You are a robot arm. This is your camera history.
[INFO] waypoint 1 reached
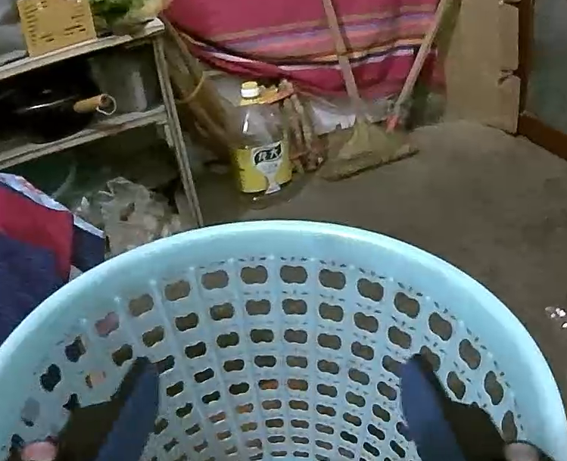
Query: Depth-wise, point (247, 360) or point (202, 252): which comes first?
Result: point (202, 252)
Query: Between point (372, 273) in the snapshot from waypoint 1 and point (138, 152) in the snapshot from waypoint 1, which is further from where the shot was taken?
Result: point (138, 152) in the snapshot from waypoint 1
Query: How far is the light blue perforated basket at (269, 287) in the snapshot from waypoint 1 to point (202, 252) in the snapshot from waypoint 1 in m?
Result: 0.046 m
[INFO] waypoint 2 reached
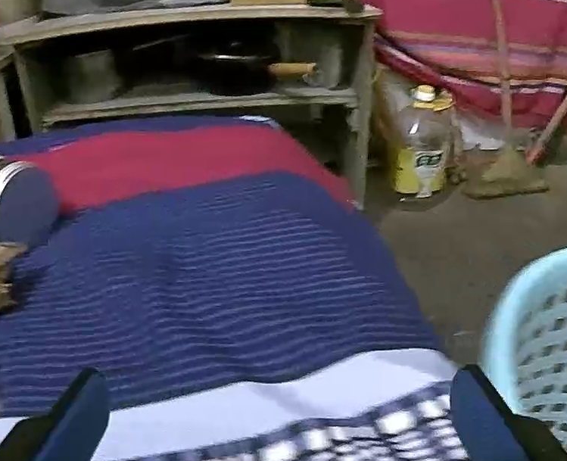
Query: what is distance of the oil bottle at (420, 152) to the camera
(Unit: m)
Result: 1.191 m
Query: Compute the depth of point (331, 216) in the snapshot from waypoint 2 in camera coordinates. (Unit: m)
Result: 0.299 m
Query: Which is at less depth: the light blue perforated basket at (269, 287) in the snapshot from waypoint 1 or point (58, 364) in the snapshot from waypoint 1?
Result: point (58, 364) in the snapshot from waypoint 1
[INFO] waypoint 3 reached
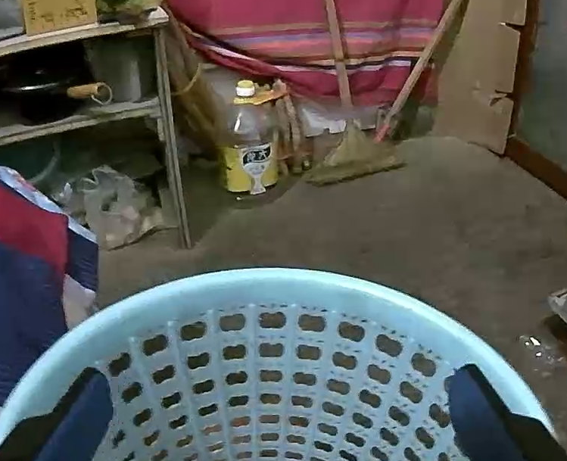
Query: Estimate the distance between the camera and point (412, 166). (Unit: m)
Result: 1.484 m
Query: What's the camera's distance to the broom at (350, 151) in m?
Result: 1.434 m
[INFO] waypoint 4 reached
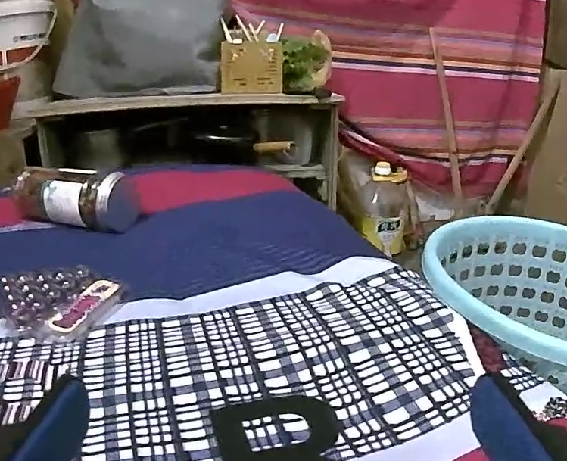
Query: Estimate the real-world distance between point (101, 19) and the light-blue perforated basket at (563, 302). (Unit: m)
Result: 1.161 m
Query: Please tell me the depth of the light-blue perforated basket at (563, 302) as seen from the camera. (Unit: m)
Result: 0.432 m
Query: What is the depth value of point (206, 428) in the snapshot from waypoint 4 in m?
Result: 0.212 m
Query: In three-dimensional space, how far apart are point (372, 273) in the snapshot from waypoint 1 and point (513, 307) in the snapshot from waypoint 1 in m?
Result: 0.764 m
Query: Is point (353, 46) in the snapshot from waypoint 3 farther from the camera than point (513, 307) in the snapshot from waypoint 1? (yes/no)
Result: yes
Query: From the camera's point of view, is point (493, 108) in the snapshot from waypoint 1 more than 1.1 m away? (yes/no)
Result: yes
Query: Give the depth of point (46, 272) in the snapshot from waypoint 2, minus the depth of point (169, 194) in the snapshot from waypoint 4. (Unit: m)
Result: -0.251 m
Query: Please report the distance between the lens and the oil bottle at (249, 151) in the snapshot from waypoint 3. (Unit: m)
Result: 1.203 m
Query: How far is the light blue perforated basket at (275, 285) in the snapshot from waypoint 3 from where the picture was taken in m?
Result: 0.259 m
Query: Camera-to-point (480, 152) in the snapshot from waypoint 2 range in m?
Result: 1.414 m
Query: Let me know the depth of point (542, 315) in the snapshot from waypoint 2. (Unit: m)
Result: 0.253 m
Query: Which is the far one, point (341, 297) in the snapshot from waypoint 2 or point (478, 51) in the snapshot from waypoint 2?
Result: point (478, 51) in the snapshot from waypoint 2
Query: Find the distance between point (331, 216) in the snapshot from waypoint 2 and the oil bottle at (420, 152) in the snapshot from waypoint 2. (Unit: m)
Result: 0.973 m
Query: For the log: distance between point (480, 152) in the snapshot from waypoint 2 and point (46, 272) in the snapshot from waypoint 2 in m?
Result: 1.426 m
